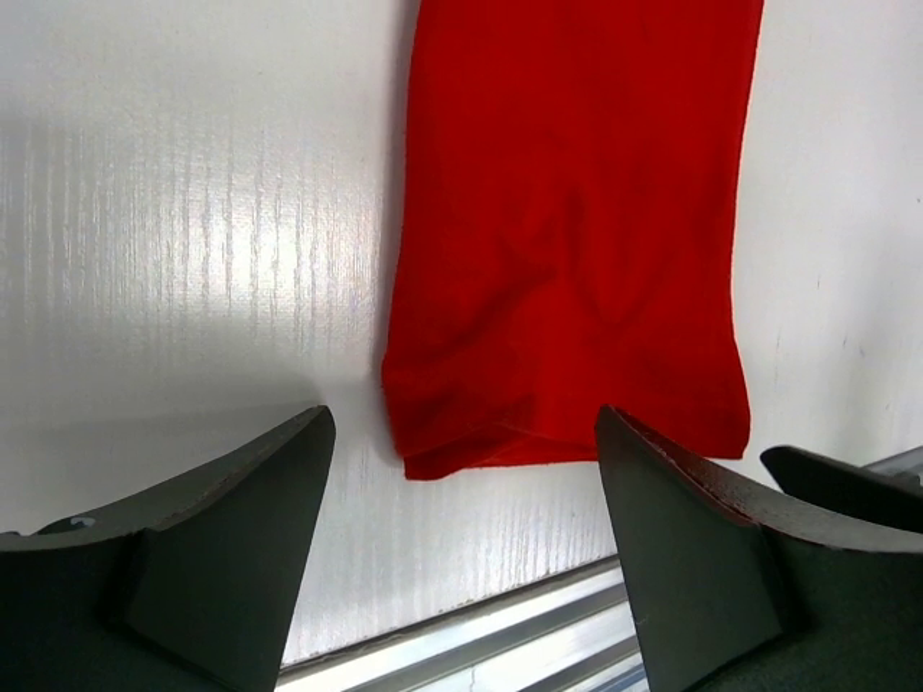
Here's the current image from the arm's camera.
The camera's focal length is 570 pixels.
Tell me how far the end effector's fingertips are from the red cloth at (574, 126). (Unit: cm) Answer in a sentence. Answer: The distance separating the red cloth at (574, 126) from the fingertips is 9.6 centimeters.
